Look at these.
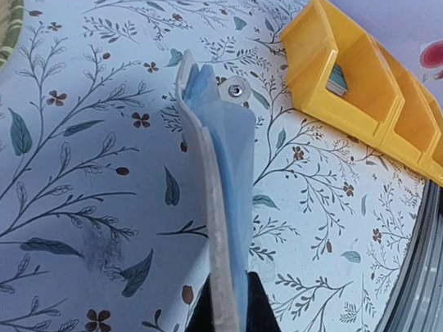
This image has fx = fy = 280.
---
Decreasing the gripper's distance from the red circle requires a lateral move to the right.
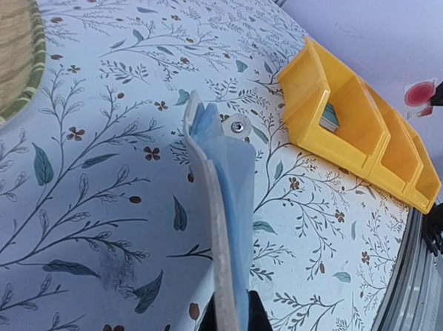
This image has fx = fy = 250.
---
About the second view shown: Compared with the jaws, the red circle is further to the right in the image.
